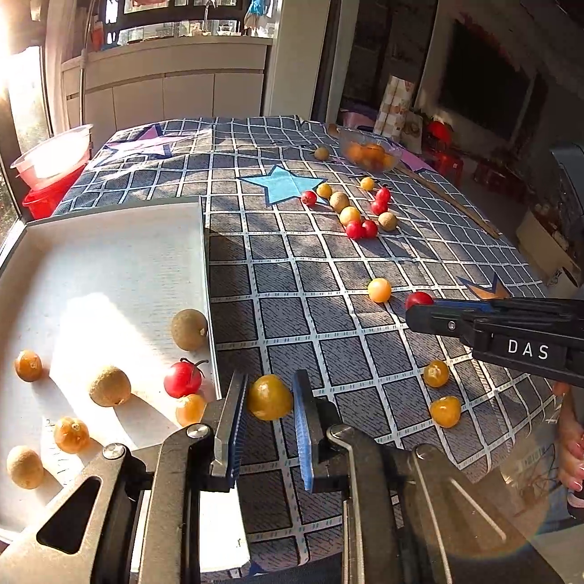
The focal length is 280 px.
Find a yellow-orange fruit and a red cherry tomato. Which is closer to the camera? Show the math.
Yellow-orange fruit: pixel (268, 397), depth ≈ 10.6 cm
Red cherry tomato: pixel (182, 380), depth ≈ 15.0 cm
Depths: 10.6 < 15.0
Closer to the camera: yellow-orange fruit
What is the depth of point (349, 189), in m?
0.37
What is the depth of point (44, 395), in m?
0.14
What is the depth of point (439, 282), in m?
0.27
